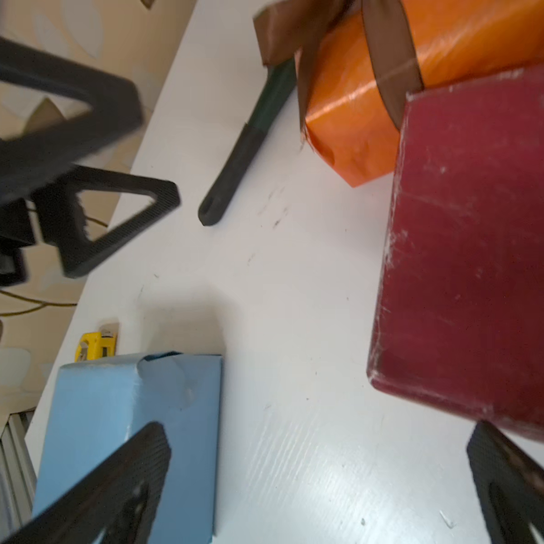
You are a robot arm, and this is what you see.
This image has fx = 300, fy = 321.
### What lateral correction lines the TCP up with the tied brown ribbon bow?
1.3 cm to the left

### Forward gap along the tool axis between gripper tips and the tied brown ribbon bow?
14.0 cm

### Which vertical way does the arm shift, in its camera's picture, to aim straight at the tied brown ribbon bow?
up

